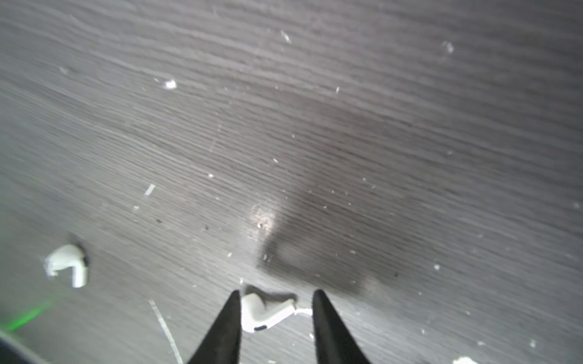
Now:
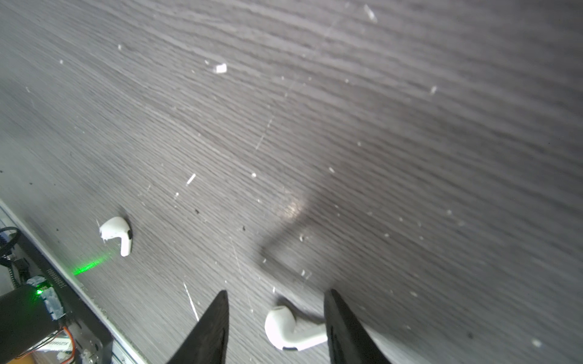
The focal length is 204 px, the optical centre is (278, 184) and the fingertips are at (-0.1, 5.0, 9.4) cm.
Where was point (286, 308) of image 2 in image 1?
[254, 295]
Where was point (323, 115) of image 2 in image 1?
[262, 116]
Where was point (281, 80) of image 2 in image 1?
[224, 91]
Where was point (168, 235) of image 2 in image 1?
[129, 253]
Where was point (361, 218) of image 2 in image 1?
[304, 197]
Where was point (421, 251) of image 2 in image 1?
[351, 214]
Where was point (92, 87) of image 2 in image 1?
[32, 112]
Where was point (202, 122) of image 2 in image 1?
[156, 133]
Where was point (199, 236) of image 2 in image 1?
[162, 245]
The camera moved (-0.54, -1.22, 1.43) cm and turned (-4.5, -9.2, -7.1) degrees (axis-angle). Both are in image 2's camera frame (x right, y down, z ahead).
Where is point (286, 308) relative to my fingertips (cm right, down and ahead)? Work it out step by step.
Same point in image 1: (254, 295)
Lens distortion: small
With the camera's turn undone = (254, 295) rotated by (4.5, 9.2, 7.1) degrees = (275, 272)
Disparity in y = 272 - 308 = -36 px
Pixels from centre = 272 - 184 = 88 px
Depth = (focal length * move down - pixels from centre * move ahead) / disparity = (204 * (-1.22) - 88 * 1.43) / (-36) = (-248.88 - 125.84) / (-36) = -374.72 / (-36) = 10.4 cm
Right of the camera ≈ 0.4 cm
Down from the camera ≈ 6.0 cm
From the fingertips = (right, down, depth) - fingertips = (0.4, 6.0, 10.4) - (-0.1, 5.0, 9.4) = (0.5, 1.0, 1.0) cm
Between the fingers? maybe
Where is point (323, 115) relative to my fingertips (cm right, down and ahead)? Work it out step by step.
Same point in image 1: (262, 116)
Lens distortion: small
With the camera's turn undone = (262, 116) rotated by (4.5, 9.2, 7.1) degrees = (305, 98)
Disparity in x = 305 - 323 = -18 px
Pixels from centre = 305 - 278 = 27 px
Depth = (focal length * move right - pixels from centre * move ahead) / disparity = (204 * (-0.54) - 27 * 1.43) / (-18) = (-110.16 - 38.61) / (-18) = -148.77 / (-18) = 8.3 cm
Right of the camera ≈ 1.8 cm
Down from the camera ≈ -2.6 cm
From the fingertips = (right, down, depth) - fingertips = (1.8, -2.6, 8.3) - (-0.1, 5.0, 9.4) = (1.9, -7.6, -1.1) cm
Between the fingers? no
